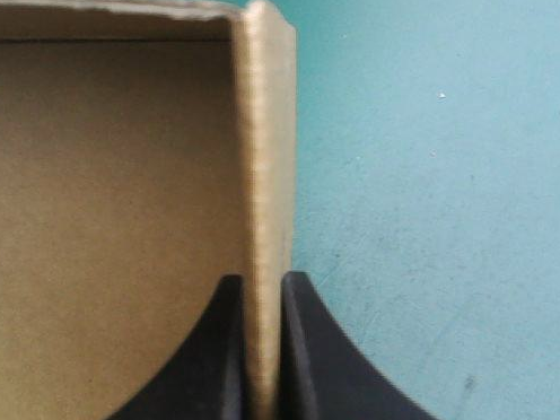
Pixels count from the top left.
Give the depth of the spot at pixel x=114, y=169 relative to the camera. [centimeters] Reply in plain English.

It's roughly 17 centimeters from the lens.

Calculate the distance from the spot at pixel x=175, y=123 to the spot at pixel x=420, y=176. [centimeters] Reply in plain English.

Around 30 centimeters.

Looking at this photo, is the spot at pixel x=79, y=298 or the spot at pixel x=351, y=294 farther from where the picture was taken? Reply in plain English.

The spot at pixel x=351, y=294 is deeper.

Which has the larger depth value, the spot at pixel x=306, y=77 or the spot at pixel x=175, y=123? Reply in plain English.

The spot at pixel x=306, y=77 is farther.

